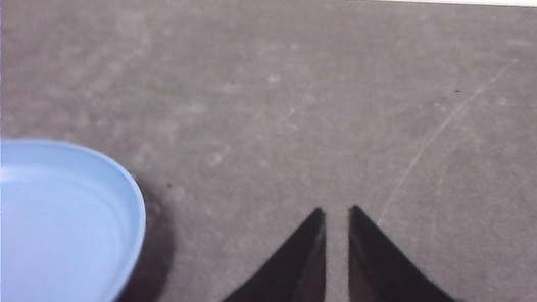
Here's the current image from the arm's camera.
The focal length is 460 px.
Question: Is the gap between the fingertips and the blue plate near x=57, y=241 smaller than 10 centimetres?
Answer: no

